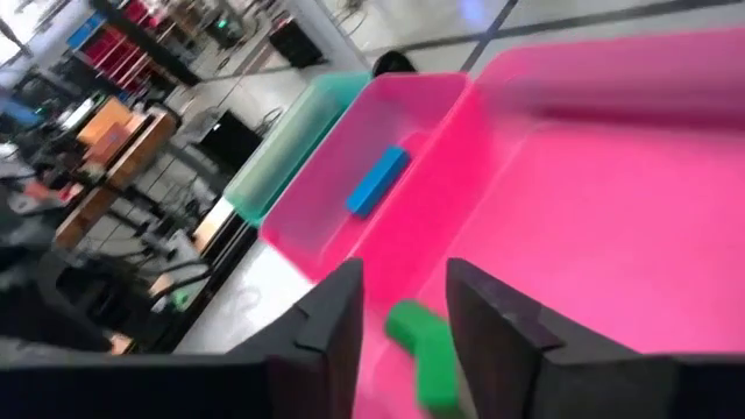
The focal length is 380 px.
> Stretching a string straight from the camera to each, which of the green block at pixel (421, 348) or the blue block at pixel (377, 180) needs more string?
the blue block
> If a point cloud filter discards everything beyond a cutoff distance, which of the blue block at pixel (377, 180) or the green block at pixel (421, 348) could survive while the other is cut?
the green block
> Cropping in from just one edge, from which edge, bottom or top, would the green block at pixel (421, 348) survive longer than the blue block at pixel (377, 180)?
top
